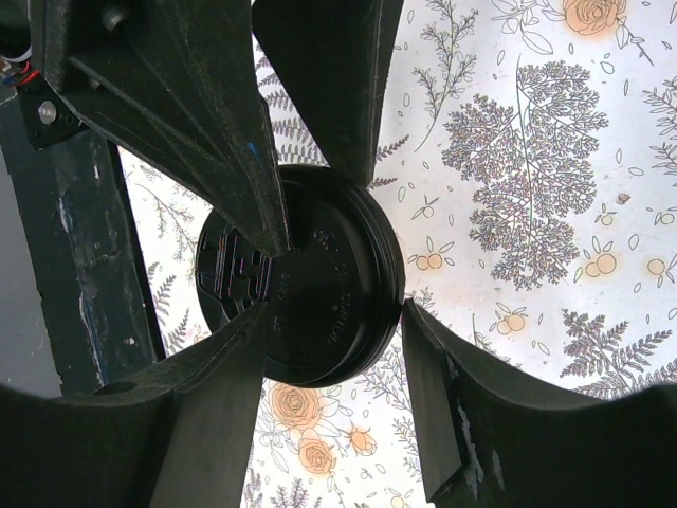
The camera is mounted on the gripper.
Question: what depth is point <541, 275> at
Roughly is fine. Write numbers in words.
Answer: twenty-five centimetres

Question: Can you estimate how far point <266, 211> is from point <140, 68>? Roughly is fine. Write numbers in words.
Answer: five centimetres

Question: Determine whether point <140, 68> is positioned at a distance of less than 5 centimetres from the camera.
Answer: no

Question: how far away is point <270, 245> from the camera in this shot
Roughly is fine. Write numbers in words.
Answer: fourteen centimetres

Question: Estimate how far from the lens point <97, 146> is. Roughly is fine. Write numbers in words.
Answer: thirty-six centimetres

